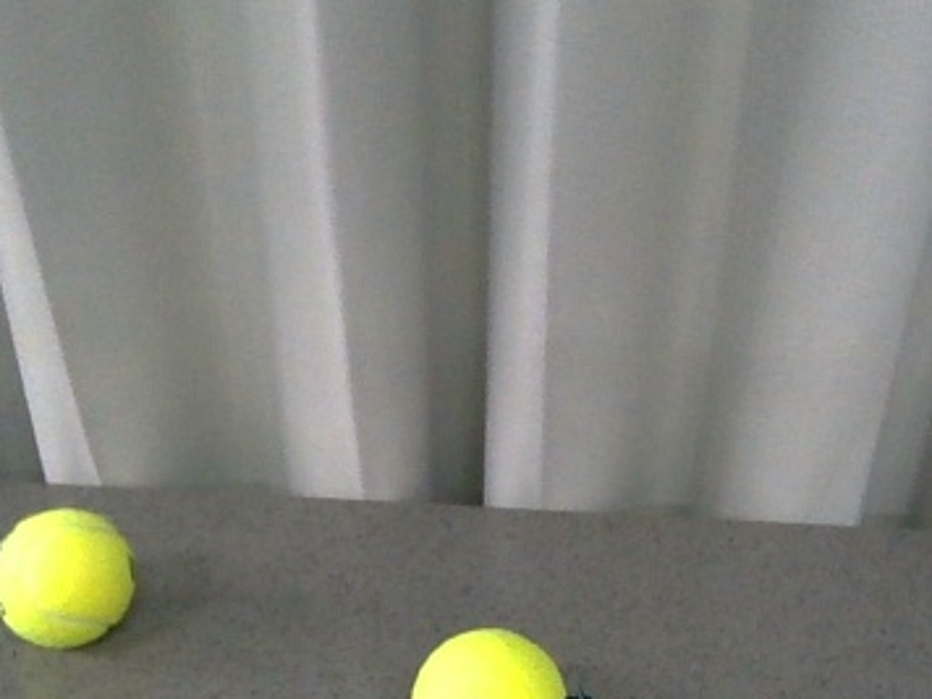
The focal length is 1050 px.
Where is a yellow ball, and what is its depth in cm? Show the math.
Position in the image: (61, 574)
Edges: (61, 509), (61, 647)
Size in the image = 647 - 509 = 138 px
Physical size ≈ 6.9 cm
Depth = focal length · physical size / size in the image = 1050 · 6.9 / 138 = 52.5 cm
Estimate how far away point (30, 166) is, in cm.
53.4
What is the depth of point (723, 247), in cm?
57.7
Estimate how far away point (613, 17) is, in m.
0.491
